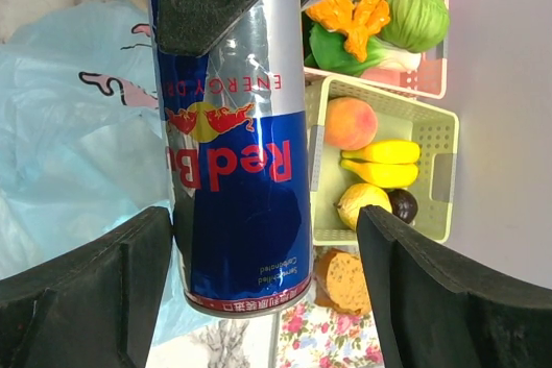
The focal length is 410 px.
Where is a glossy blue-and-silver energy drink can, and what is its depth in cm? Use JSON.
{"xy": [232, 101], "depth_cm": 12.2}
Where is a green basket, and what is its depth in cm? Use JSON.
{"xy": [406, 119], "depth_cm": 69.2}
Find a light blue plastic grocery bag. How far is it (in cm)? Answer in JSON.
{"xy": [34, 168], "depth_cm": 27.5}
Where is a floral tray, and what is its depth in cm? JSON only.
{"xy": [322, 341], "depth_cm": 61.4}
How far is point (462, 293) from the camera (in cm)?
6.9
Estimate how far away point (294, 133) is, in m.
0.135
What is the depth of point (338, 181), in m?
0.620
